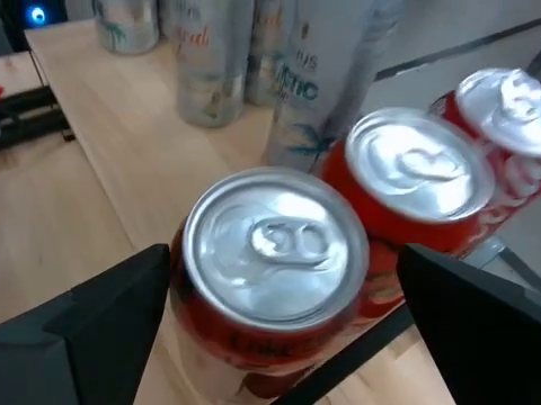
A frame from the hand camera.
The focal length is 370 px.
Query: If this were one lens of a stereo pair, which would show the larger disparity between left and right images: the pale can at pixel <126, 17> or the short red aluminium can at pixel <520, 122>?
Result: The short red aluminium can
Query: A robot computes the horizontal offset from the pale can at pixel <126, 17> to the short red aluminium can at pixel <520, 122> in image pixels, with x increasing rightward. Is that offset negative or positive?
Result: Positive
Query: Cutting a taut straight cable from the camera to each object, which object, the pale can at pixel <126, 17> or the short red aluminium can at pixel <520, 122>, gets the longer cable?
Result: The pale can
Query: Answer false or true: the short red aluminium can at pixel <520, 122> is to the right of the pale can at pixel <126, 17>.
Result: True
